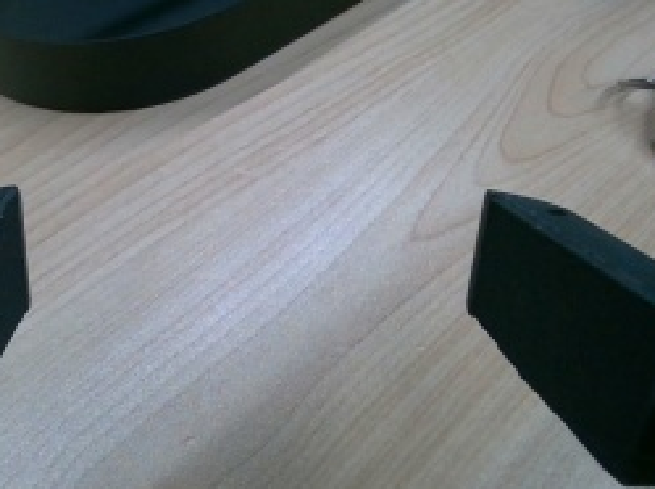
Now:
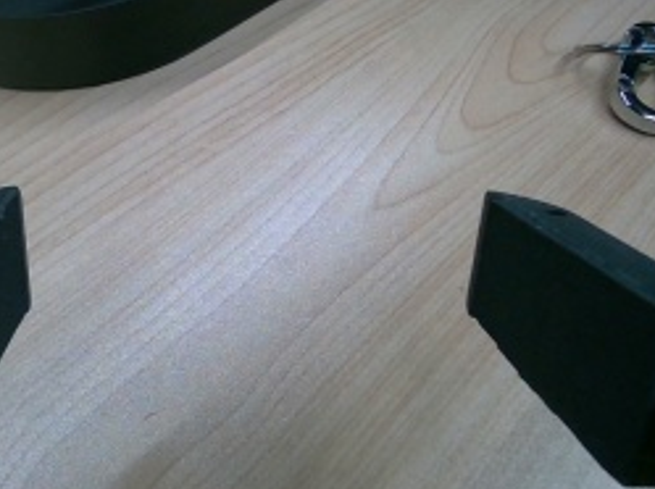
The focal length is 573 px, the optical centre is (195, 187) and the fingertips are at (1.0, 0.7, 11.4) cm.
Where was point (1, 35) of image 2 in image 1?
[43, 58]
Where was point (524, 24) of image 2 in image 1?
[565, 57]
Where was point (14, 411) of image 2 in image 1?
[55, 429]
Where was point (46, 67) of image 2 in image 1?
[87, 89]
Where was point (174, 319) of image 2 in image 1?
[212, 344]
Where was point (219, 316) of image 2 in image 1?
[256, 343]
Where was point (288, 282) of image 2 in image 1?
[324, 311]
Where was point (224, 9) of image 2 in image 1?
[264, 36]
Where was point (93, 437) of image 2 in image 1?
[132, 458]
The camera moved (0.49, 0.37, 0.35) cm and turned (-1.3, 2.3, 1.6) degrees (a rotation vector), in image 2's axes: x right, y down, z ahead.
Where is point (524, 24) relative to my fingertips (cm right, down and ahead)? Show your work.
In image 1: (565, 57)
Lens distortion: small
With the camera's turn undone = (565, 57) rotated by (1.3, -2.3, -1.6) degrees = (531, 37)
Disparity in y = 37 − 24 = 13 px
Pixels from centre = 37 − 187 = -150 px
Depth = (focal length × move down − pixels from centre × move ahead) ÷ disparity = (573 × 0.37 − (-150) × 0.35) ÷ 13 = (212.01 − (-52.5)) ÷ 13 = 264.51 ÷ 13 = 20.3 cm
Right of the camera = (x − centre x) × depth ÷ focal length = (524 − 195) × 20.3 ÷ 573 = 11.7 cm
Down from the camera = (y − centre y) × depth ÷ focal length = (24 − 187) × 20.3 ÷ 573 = -5.8 cm
Offset = (right, down, depth) − fingertips = (11.7, -5.8, 20.3) − (1.0, 0.7, 11.4) = (10.7, -6.5, 8.9) cm
Between the fingers? no
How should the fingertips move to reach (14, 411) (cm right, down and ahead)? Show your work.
In image 1: (55, 429)
Lens distortion: small
With the camera's turn undone = (55, 429) rotated by (1.3, -2.3, -1.6) degrees = (38, 420)
Disparity in x = 38 − 14 = 24 px
Pixels from centre = 38 − 195 = -157 px
Depth = (focal length × move right − pixels from centre × move ahead) ÷ disparity = (573 × 0.49 − (-157) × 0.35) ÷ 24 = (280.77 − (-54.95)) ÷ 24 = 335.72 ÷ 24 = 14.0 cm
Right of the camera = (x − centre x) × depth ÷ focal length = (14 − 195) × 14.0 ÷ 573 = -4.4 cm
Down from the camera = (y − centre y) × depth ÷ focal length = (411 − 187) × 14.0 ÷ 573 = 5.5 cm
Offset = (right, down, depth) − fingertips = (-4.4, 5.5, 14.0) − (1.0, 0.7, 11.4) = (-5.4, 4.8, 2.6) cm
Between the fingers? no
